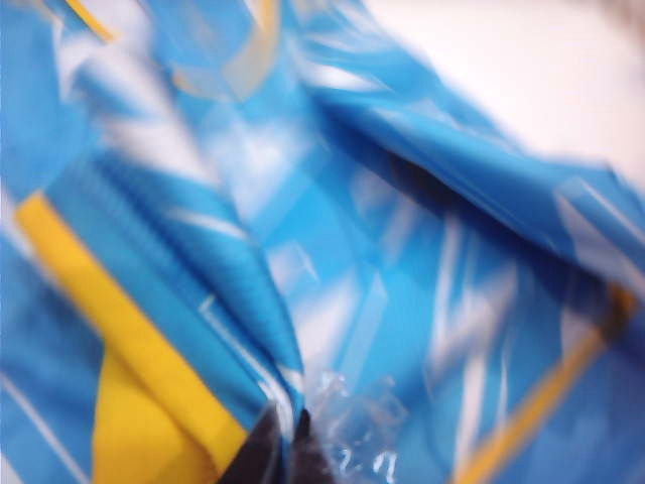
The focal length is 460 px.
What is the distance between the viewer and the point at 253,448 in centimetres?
8.2
